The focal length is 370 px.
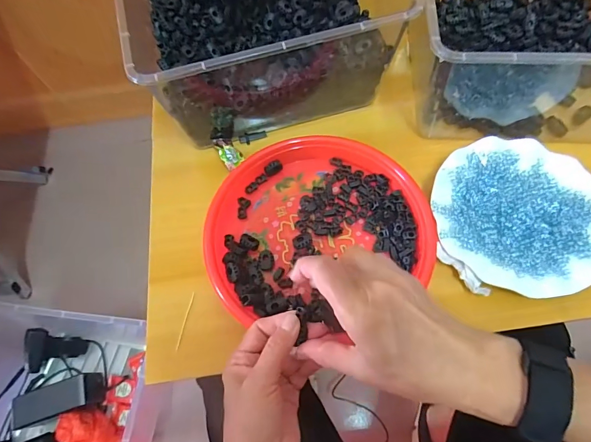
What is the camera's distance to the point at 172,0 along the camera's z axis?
0.498 meters

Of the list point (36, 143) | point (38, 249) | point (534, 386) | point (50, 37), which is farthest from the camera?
point (36, 143)

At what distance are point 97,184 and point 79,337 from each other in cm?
57.6

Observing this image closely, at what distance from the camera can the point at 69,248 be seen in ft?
3.406

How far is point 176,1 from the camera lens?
0.498 m

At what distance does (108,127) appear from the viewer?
1.109 meters

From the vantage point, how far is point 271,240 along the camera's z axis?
0.419 meters

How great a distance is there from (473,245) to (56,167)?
3.847 ft

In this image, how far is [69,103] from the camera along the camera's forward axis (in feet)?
3.510

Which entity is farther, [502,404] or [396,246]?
[396,246]

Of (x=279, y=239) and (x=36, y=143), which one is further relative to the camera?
(x=36, y=143)

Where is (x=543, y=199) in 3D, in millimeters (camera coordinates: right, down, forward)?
(272, -24, 406)

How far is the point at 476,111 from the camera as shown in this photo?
1.514 ft

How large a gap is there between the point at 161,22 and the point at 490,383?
0.531m

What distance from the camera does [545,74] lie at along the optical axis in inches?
19.30

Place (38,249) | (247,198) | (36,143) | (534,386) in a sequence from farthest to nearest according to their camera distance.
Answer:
(36,143) > (38,249) > (247,198) > (534,386)

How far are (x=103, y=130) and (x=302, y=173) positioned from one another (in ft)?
2.961

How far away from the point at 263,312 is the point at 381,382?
0.155m

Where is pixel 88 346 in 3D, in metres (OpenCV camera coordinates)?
(-0.373, 0.227, 0.670)

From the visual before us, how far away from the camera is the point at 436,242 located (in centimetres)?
38.6

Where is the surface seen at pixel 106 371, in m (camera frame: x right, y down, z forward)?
(-0.337, 0.267, 0.660)

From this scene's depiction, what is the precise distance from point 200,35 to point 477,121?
1.239 feet

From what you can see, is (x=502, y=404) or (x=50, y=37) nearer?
(x=502, y=404)
